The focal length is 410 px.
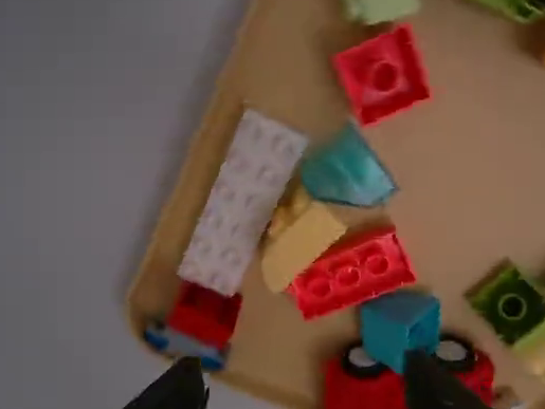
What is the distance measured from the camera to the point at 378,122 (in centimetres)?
18.0

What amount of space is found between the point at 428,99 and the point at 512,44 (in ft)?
0.164

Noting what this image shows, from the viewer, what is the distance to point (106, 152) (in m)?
0.220

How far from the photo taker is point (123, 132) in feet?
0.706

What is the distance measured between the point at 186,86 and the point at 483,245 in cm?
17.3

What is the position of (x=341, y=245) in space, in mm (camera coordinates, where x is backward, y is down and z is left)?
(-213, 22, -36)

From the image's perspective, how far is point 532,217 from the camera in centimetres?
20.6

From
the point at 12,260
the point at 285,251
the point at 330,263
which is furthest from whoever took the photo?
the point at 12,260

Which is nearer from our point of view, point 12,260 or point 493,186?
point 493,186

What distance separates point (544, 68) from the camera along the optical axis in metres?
0.182

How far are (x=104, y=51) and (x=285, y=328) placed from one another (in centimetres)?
17.4

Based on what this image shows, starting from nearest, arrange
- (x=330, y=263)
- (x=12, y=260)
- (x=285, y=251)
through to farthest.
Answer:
(x=285, y=251), (x=330, y=263), (x=12, y=260)

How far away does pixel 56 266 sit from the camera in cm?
24.6

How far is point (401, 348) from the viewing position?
0.679ft

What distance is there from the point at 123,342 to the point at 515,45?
0.269m

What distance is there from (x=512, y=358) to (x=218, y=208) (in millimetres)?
198

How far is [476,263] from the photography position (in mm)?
218

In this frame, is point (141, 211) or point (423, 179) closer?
point (423, 179)

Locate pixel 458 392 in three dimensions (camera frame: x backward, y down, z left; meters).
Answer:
(-0.068, 0.033, -0.032)

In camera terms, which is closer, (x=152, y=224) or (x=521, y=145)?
(x=521, y=145)

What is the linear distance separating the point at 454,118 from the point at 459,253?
7.3cm

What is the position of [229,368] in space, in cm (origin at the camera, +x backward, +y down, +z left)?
(-25.7, 10.3, 2.7)

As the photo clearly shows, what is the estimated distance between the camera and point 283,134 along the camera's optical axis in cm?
19.8
